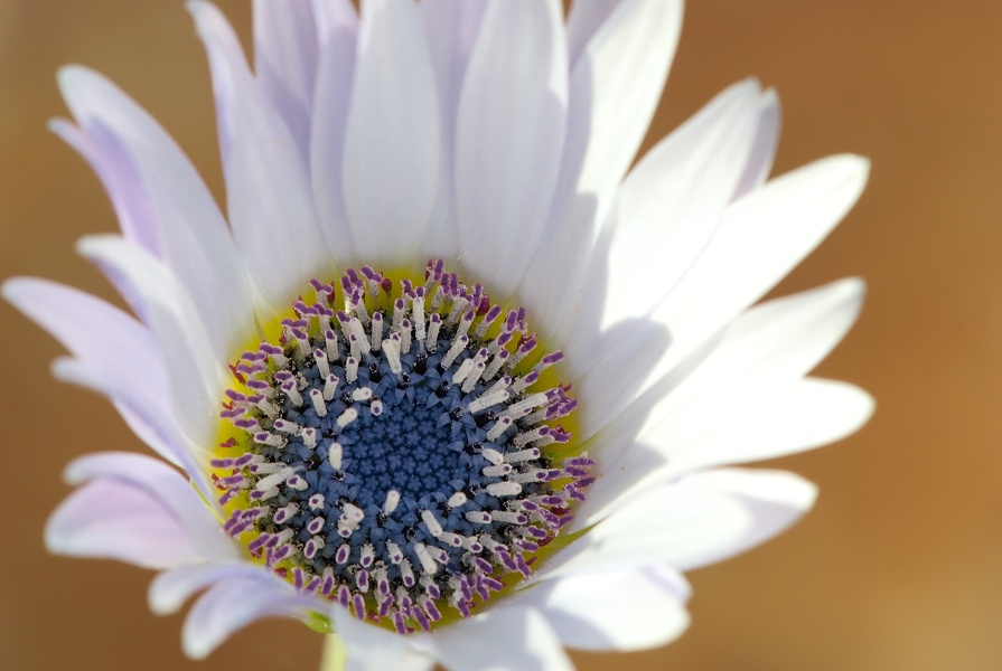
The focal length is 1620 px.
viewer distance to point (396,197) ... 7.7 centimeters
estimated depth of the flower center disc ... 7.3 centimeters
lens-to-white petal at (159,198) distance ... 6.6 centimeters
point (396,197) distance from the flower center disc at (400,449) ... 1.2 centimeters
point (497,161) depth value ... 7.6 centimeters
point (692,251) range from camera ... 7.2 centimeters
